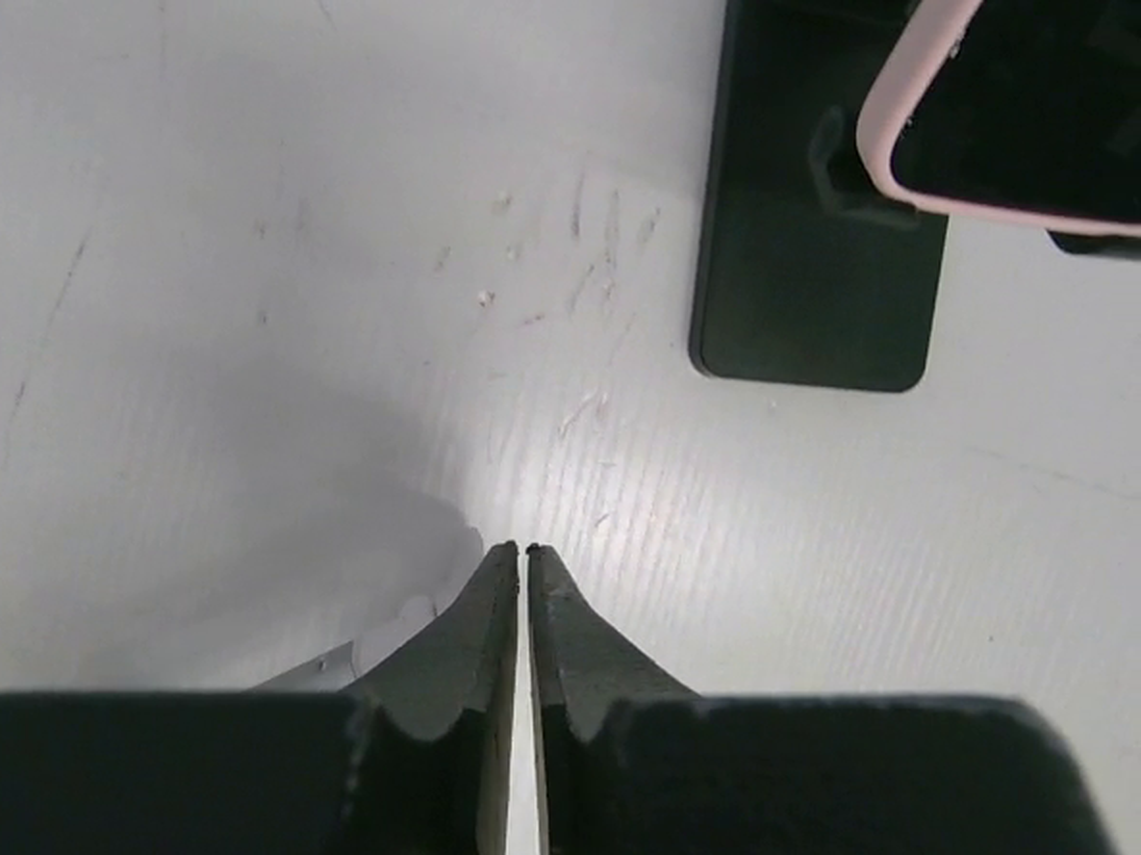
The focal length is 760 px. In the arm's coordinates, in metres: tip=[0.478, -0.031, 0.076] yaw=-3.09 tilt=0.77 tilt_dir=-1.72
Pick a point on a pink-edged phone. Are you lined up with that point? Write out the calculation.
Pink-edged phone: pixel (1001, 110)
Where the gripper would land if lowered straight down: (481, 507)
Gap right in the picture ≈ 0.079 m
Gap up in the picture ≈ 0.081 m
Picture right, in the arm's axes = (cos(yaw), sin(yaw)) = (cos(-3.09), sin(-3.09)) = (-0.999, -0.052)
Picture up, in the arm's axes = (-sin(yaw), cos(yaw)) = (0.052, -0.999)
Move = gap right · picture right + gap up · picture up = 0.079 · (-0.999, -0.052) + 0.081 · (0.052, -0.999) = (-0.075, -0.085) m
Goal = tip + move = (0.478, -0.031) + (-0.075, -0.085) = (0.403, -0.116) m
Distance to move = √((-0.075)² + (-0.085)²) = 0.113 m
Lined up (within 0.02 m)? 0.113 ≥ 0.02, so no
